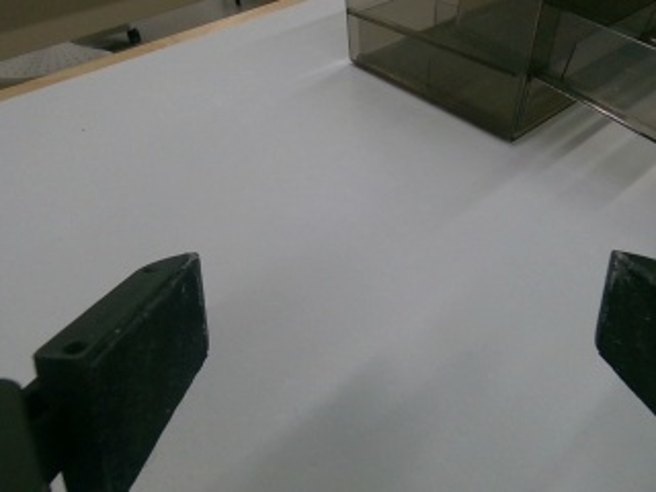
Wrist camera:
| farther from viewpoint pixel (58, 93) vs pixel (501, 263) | pixel (58, 93) |
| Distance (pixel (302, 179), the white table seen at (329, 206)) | 2.5 cm |
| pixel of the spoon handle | not in this picture |
